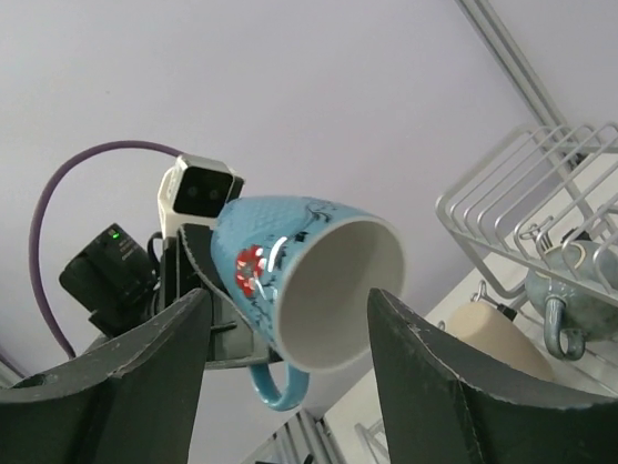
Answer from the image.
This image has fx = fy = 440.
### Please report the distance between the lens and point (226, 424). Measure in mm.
Estimated at 798mm.

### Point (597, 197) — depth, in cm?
It's roughly 70.9cm from the lens.

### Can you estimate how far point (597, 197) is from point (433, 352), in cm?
Close to 76.3cm.

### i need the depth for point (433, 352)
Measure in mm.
I'd say 92mm.

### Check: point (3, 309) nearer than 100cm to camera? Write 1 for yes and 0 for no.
1

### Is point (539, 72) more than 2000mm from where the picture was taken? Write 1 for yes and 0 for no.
0

